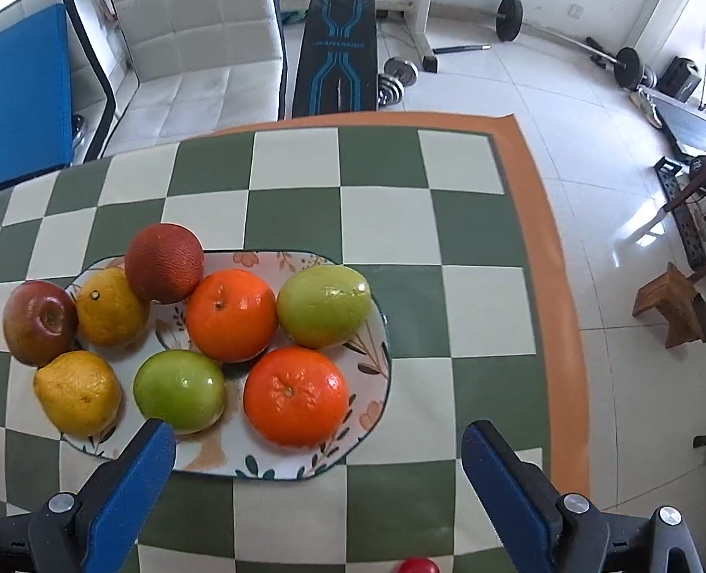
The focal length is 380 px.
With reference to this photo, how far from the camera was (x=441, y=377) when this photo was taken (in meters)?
0.27

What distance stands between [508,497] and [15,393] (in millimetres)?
382

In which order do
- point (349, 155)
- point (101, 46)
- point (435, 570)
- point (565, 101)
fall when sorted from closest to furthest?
point (435, 570) → point (349, 155) → point (101, 46) → point (565, 101)

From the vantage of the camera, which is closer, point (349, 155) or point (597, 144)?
point (349, 155)

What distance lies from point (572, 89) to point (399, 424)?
2.08 meters

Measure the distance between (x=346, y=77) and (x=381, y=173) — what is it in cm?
108.6

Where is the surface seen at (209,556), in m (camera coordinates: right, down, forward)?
(-0.099, 0.192, 0.206)

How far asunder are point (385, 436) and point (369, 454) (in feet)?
0.05

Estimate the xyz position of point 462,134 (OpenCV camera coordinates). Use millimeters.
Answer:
(114, -156, 355)

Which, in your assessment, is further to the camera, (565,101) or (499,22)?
(499,22)

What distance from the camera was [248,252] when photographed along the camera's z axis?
0.865 ft

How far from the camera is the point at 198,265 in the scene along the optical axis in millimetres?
231

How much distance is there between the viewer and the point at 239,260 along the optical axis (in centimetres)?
26.5

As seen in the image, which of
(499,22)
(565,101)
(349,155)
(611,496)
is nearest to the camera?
(349,155)

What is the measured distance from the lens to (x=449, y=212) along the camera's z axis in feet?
1.04

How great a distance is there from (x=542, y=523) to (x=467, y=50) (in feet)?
6.67

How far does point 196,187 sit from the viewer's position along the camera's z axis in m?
0.32

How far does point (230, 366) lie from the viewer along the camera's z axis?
252mm

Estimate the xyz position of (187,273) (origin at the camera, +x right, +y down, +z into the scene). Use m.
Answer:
(-0.104, -0.009, 0.223)

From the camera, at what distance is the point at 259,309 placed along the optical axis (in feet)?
0.74

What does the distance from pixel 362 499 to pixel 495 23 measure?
2.42 m

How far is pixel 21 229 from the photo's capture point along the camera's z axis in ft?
0.97

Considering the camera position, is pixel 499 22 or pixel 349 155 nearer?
pixel 349 155
